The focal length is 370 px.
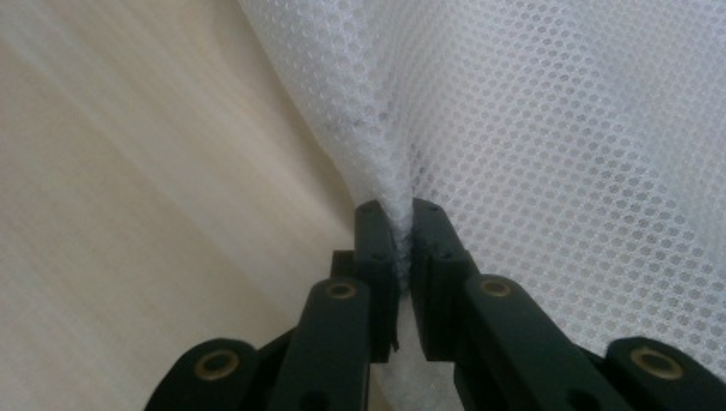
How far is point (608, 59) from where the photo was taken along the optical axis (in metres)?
0.137

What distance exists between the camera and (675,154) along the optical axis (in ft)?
0.405

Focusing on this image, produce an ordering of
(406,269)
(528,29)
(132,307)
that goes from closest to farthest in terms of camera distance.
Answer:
(406,269)
(132,307)
(528,29)

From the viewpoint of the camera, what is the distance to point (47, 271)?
122 mm

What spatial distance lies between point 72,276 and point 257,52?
0.102 m

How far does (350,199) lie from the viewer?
0.393 feet

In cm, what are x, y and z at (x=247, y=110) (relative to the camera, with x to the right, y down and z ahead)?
(-4.2, -3.5, 13.7)

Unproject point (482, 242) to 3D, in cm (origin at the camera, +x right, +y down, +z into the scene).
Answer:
(3.6, 1.1, 11.1)

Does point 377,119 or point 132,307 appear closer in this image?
point 377,119

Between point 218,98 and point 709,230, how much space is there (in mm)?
167

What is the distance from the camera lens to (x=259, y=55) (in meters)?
0.144

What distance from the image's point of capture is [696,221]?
0.111 m

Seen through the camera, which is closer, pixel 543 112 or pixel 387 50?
pixel 387 50

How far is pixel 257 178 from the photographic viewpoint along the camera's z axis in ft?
0.423

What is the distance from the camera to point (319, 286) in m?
0.071

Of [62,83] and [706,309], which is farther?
[62,83]

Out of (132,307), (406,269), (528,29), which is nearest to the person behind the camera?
(406,269)

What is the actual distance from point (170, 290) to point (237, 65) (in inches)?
3.37

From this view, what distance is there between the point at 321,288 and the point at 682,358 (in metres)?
0.058

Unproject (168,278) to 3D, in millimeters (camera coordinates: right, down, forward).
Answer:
(-63, 24, 120)

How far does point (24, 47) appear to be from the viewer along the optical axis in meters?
0.145

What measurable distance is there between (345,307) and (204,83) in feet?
0.376

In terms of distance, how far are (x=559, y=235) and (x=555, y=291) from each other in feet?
0.057
